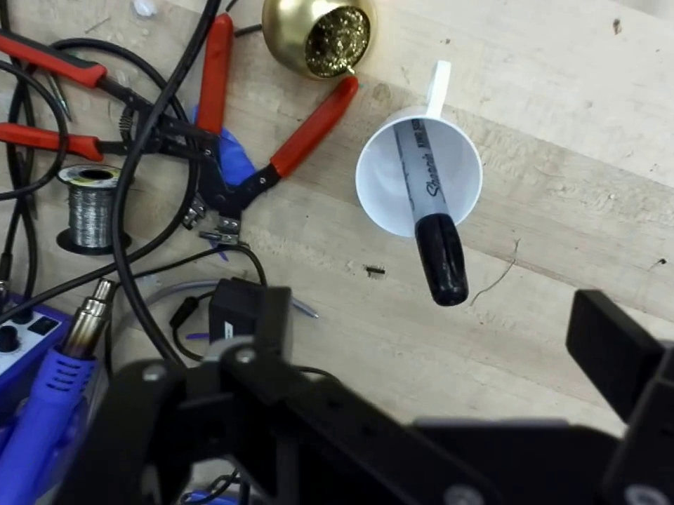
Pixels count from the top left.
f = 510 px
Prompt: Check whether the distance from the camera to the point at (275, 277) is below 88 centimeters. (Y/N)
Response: Y.

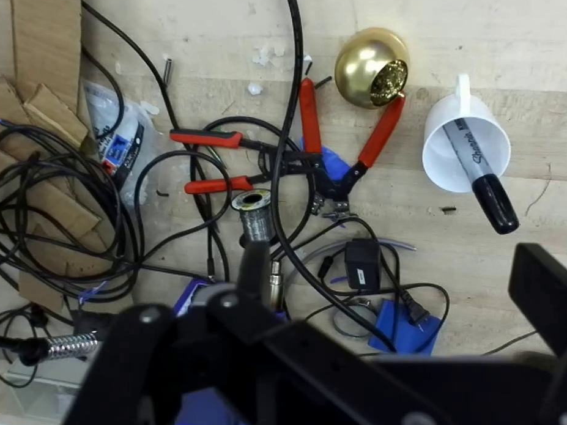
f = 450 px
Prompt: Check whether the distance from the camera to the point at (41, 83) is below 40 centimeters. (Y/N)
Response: N.

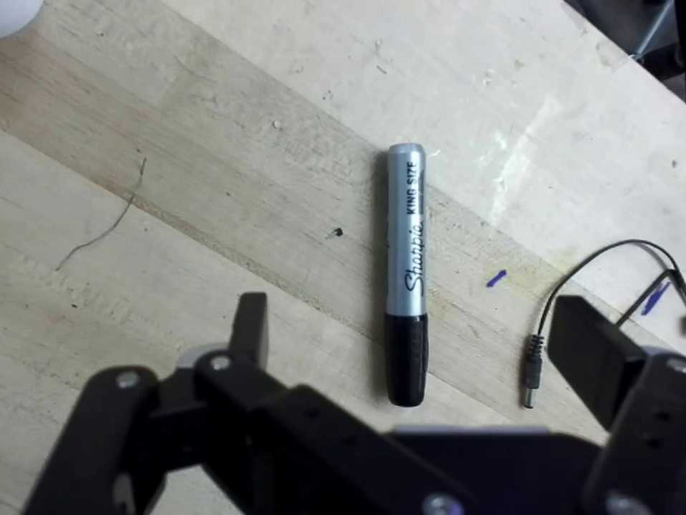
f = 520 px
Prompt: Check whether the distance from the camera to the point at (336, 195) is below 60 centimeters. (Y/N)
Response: Y.

